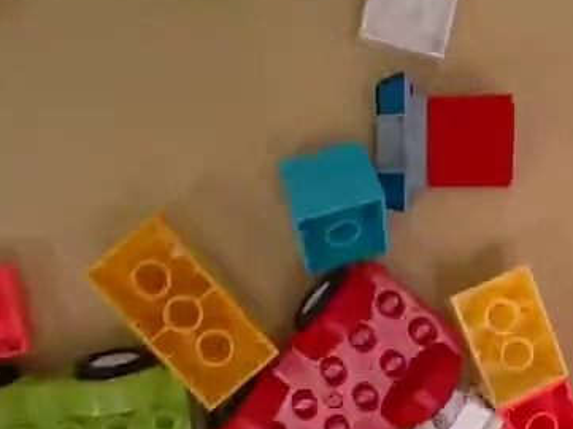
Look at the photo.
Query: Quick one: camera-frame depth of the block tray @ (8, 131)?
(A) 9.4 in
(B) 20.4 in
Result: (A)
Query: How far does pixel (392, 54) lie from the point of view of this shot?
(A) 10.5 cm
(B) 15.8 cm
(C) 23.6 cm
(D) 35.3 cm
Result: (C)
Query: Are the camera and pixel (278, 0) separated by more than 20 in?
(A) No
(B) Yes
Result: (A)
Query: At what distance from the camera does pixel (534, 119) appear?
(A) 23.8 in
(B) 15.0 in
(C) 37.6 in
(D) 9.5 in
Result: (D)
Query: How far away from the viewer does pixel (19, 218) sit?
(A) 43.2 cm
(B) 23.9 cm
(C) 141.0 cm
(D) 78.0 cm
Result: (B)
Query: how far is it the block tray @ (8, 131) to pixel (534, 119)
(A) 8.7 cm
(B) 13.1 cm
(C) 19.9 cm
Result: (C)
